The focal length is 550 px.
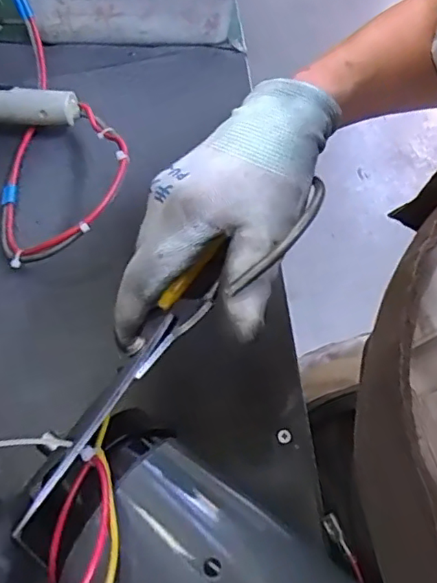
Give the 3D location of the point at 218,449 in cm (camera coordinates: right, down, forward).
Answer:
(0.1, 8.7, 33.6)

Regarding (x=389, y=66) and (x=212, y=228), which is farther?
(x=389, y=66)

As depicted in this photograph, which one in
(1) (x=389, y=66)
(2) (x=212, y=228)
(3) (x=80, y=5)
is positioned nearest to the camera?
(2) (x=212, y=228)

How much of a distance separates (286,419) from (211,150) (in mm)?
169

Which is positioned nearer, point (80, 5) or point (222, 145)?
point (222, 145)

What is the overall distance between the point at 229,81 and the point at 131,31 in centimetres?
11.7

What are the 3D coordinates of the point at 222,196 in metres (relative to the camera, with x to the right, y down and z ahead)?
(0.002, -0.047, 0.265)

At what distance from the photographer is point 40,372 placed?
14.65 inches

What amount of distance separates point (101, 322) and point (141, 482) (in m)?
0.154

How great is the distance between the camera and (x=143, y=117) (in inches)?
22.73

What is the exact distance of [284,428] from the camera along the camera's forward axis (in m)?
0.345

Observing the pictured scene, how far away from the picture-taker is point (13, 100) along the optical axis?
459 millimetres

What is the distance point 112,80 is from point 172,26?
8.9 centimetres

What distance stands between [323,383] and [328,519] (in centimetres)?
11.9

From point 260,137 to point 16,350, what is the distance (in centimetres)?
21.3

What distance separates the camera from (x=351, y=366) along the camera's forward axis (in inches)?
16.62

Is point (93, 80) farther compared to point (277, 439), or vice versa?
point (93, 80)

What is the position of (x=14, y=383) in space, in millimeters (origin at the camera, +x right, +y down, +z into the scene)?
(-124, 53, 366)

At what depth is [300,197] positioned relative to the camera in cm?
27.5

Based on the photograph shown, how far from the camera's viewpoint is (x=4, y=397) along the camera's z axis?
361 millimetres

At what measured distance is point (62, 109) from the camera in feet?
1.525

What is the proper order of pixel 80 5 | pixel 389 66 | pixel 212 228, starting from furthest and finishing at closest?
pixel 80 5 → pixel 389 66 → pixel 212 228

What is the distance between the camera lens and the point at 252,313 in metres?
0.261
